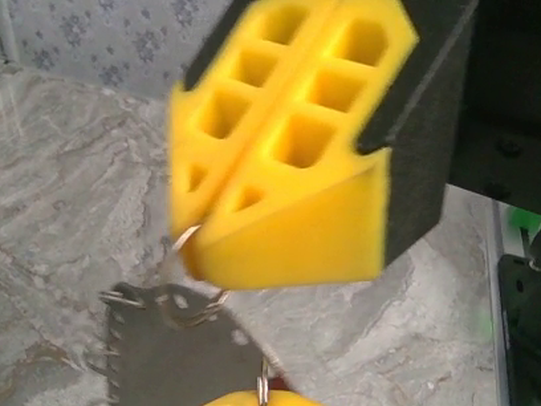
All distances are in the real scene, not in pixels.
Query: Pixel x=405, y=292 is how far from pixel x=117, y=81?
Result: 21.5 inches
Query: Camera-to-pixel x=187, y=232 range?
Result: 3.8 inches
Query: Estimate how far pixel x=187, y=232 lies from pixel x=419, y=100 in the physical scene.
Result: 1.9 inches
Query: What's the 3D distance pixel x=362, y=105 to pixel x=70, y=252?
Result: 17.2 inches
Query: Find the distance between pixel x=419, y=100 and the camera.
Result: 3.7 inches
Query: Where along the depth axis is pixel x=405, y=292, counting from the camera?
Result: 19.5 inches
